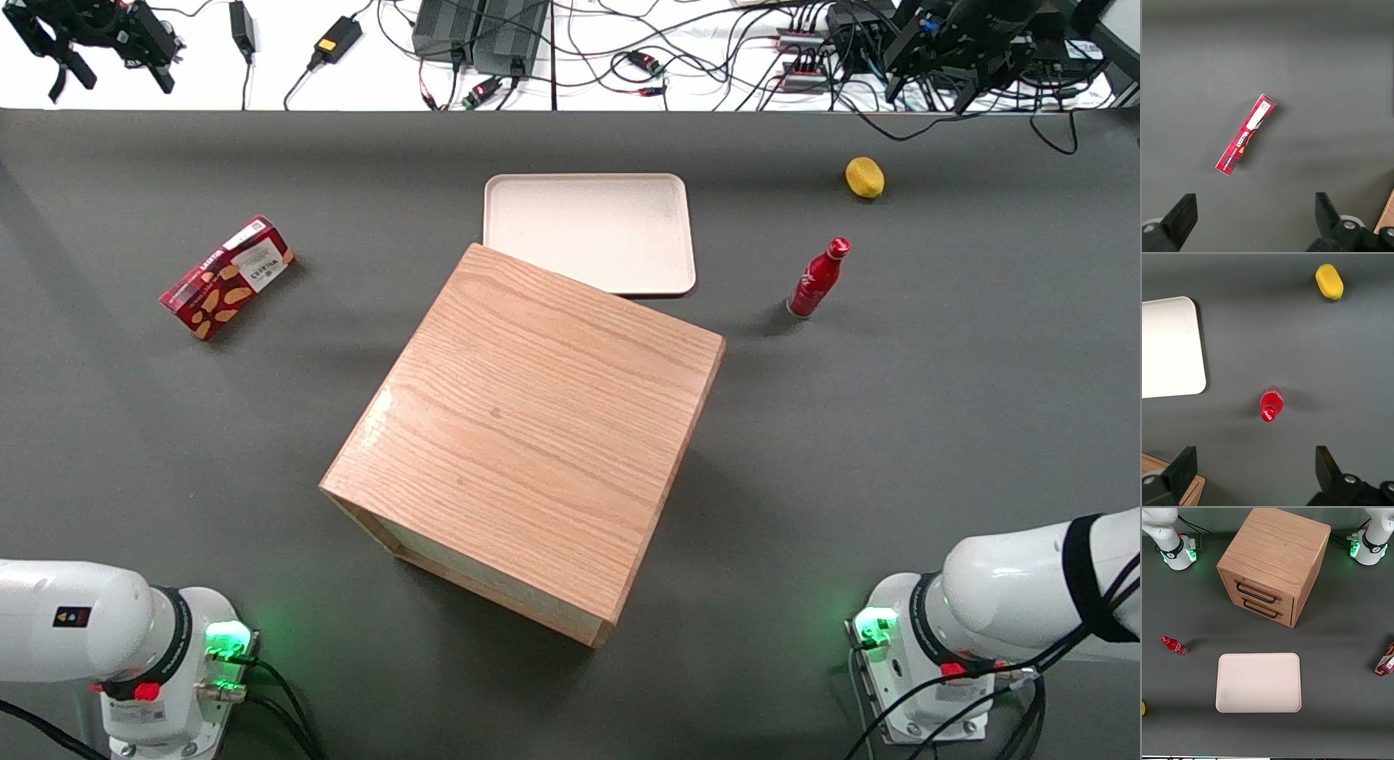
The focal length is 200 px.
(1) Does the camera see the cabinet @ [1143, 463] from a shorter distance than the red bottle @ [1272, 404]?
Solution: No
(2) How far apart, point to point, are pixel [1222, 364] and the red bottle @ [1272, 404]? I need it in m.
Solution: Around 0.226 m
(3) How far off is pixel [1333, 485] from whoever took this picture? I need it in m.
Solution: Around 0.092 m
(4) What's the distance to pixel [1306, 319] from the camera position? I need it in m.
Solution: Around 0.533 m
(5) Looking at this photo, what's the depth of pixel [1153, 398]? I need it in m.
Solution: Around 0.601 m
